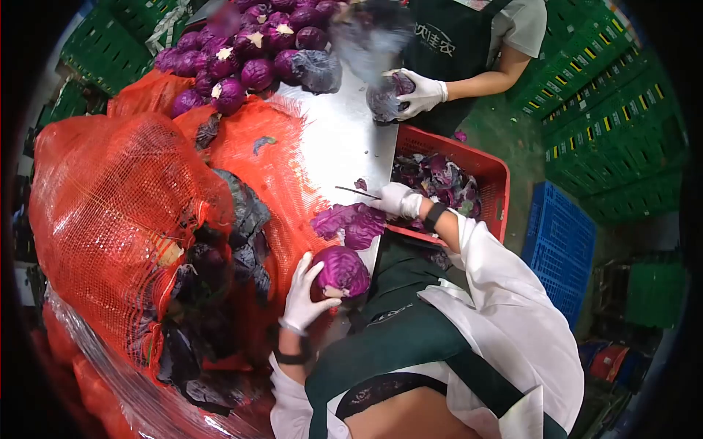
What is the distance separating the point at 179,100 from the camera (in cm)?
49.1

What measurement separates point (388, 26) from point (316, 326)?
0.700 metres

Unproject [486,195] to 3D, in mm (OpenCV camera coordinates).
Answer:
(629, -101, 942)

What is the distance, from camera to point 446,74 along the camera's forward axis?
21.03 inches

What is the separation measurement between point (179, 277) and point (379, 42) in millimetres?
527

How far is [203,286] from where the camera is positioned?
0.269 m

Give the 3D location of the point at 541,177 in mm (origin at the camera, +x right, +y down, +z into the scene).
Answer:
(1532, -323, 1346)

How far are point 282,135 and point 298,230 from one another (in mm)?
275

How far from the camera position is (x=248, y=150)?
1.960ft

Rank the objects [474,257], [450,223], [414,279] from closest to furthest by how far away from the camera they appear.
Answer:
[474,257] < [450,223] < [414,279]

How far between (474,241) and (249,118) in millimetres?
682

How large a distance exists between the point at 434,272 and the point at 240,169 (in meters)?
0.591

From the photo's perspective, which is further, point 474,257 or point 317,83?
point 317,83

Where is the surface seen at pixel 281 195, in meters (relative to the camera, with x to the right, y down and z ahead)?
(-0.190, -0.056, 0.562)

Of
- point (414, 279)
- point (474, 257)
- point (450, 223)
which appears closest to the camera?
point (474, 257)

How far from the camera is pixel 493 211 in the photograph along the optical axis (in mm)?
857

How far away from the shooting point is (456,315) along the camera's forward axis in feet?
0.830

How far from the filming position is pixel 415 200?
15.79 inches

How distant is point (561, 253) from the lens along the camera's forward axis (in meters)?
1.141

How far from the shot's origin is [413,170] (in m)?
0.942

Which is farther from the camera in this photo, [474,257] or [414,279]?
[414,279]

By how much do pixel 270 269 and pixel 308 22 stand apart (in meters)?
0.822
